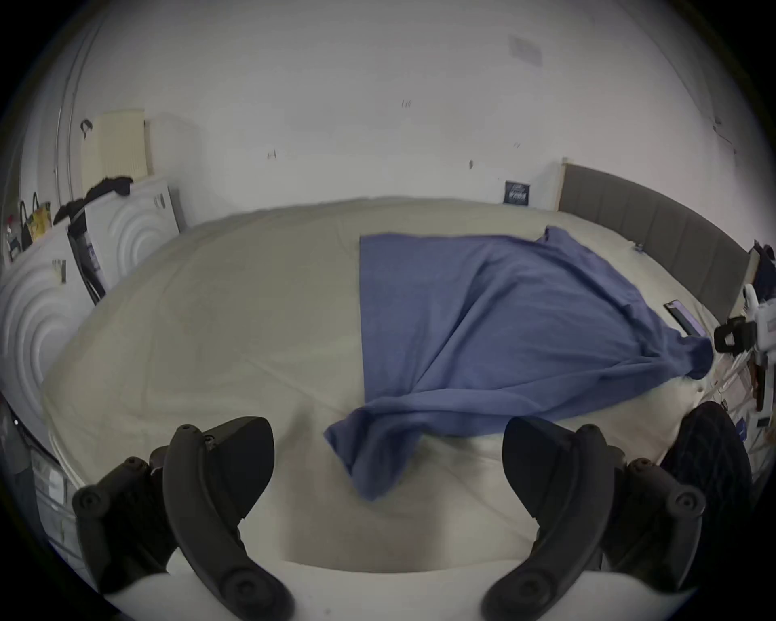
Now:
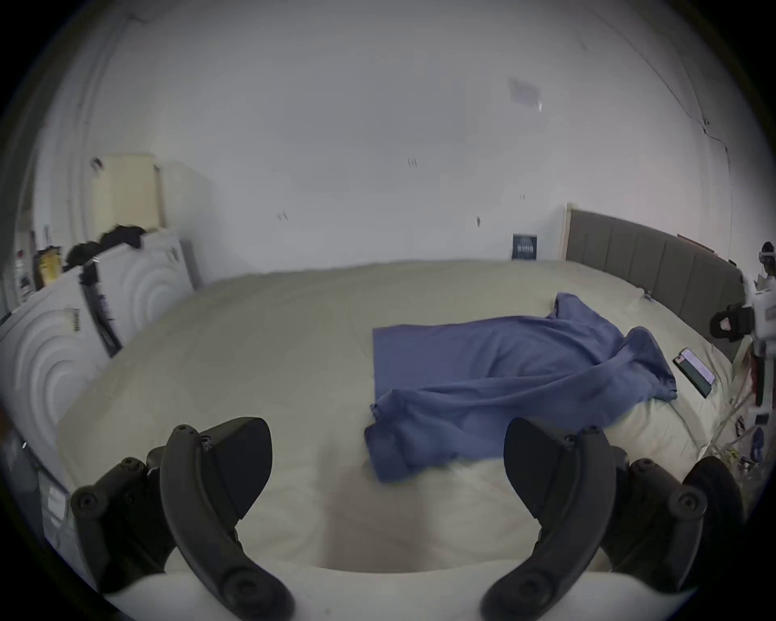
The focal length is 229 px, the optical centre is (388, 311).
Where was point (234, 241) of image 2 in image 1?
[221, 183]
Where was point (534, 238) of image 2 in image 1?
[527, 186]
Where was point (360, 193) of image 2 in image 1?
[351, 131]
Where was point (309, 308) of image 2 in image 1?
[296, 229]
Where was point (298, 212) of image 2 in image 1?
[287, 150]
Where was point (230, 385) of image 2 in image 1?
[210, 292]
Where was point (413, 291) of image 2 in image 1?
[403, 216]
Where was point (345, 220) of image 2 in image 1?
[335, 156]
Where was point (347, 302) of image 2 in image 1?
[335, 223]
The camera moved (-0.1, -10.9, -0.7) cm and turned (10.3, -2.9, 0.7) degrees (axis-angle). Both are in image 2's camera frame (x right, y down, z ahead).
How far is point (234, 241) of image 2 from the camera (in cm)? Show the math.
Match in image 1: (221, 183)
Lens distortion: too large to triangulate
Depth ≈ 101.1 cm
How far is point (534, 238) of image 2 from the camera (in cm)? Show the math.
Match in image 1: (527, 186)
Lens distortion: too large to triangulate
Depth ≈ 112.3 cm
